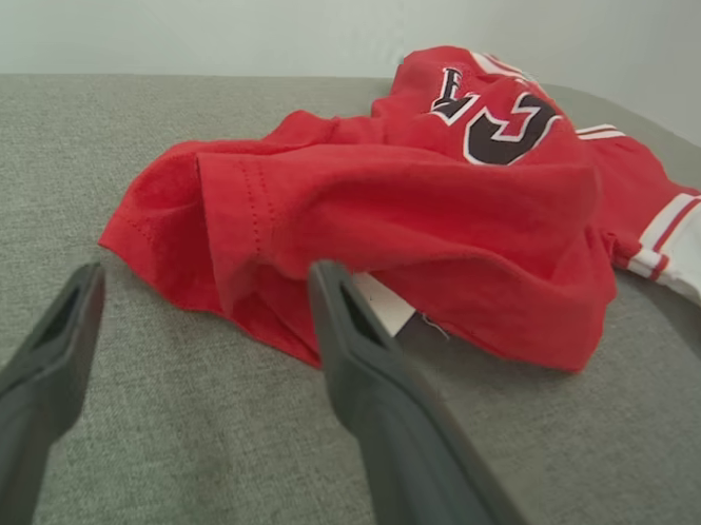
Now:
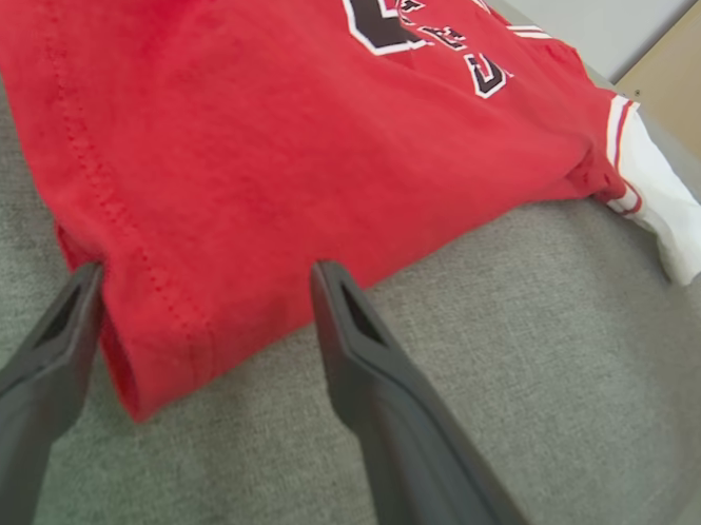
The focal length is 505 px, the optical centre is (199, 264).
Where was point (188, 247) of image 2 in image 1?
out of view
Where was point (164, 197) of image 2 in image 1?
hidden
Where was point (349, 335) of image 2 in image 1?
on the gripper
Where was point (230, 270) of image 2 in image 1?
out of view
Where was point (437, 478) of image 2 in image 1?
on the gripper
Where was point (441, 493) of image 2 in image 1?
on the gripper
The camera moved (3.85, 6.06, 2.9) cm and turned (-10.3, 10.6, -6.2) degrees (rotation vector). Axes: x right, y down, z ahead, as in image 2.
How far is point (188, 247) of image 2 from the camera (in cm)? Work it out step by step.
Match in image 1: out of view, so can't triangulate
Depth ≈ 12.1 cm
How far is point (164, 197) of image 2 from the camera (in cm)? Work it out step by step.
Match in image 1: hidden, so can't triangulate
Depth ≈ 12.5 cm
